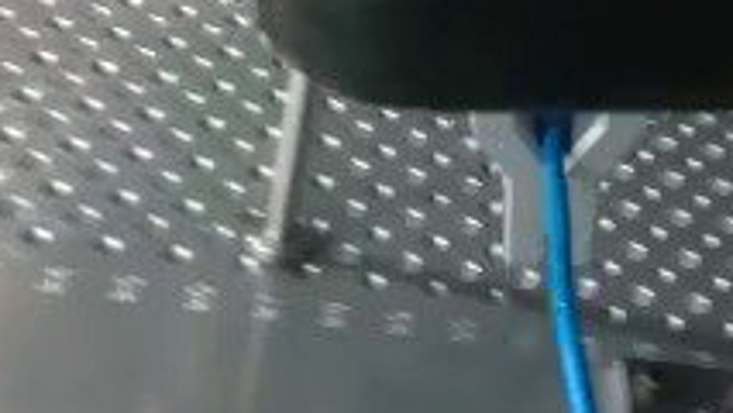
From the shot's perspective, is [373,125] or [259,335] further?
[373,125]

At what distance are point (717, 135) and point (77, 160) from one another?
241mm

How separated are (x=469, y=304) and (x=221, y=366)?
0.260 feet

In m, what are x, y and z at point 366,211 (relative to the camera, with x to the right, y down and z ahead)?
(0.000, 0.002, 0.349)

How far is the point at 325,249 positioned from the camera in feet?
1.099

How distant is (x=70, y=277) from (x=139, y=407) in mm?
49

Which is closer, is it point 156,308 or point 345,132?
point 156,308

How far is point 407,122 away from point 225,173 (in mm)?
72

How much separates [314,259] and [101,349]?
69 mm

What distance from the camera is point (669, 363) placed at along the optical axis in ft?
1.041

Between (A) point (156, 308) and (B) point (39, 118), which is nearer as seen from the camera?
(A) point (156, 308)

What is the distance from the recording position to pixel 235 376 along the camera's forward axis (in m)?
0.298

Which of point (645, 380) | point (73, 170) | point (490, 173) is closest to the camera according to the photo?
point (645, 380)

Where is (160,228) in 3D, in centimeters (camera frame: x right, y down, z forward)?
(-6.3, 0.7, 33.2)

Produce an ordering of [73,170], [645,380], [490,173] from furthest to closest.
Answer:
[490,173] > [73,170] > [645,380]

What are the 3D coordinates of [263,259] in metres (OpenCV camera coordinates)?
(-0.032, 0.016, 0.328)

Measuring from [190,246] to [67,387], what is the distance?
0.059 metres

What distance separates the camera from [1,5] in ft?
1.285

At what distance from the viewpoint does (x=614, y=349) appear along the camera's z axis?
32.5 centimetres

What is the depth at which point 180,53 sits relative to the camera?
0.389 metres

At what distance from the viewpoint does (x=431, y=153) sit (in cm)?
37.4

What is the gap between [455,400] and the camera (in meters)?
0.303

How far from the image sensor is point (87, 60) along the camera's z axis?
37.8 centimetres
